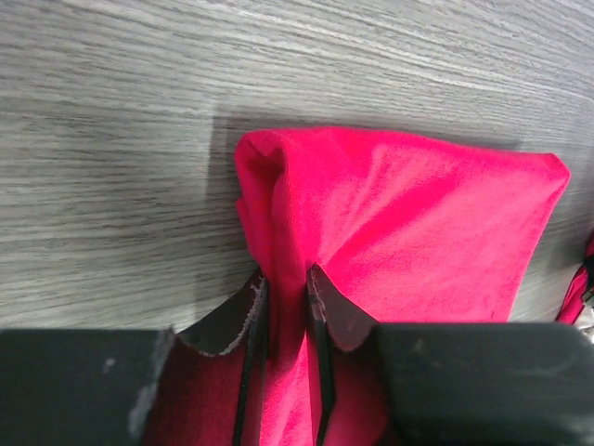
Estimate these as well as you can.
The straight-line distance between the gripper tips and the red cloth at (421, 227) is 2.9 in.
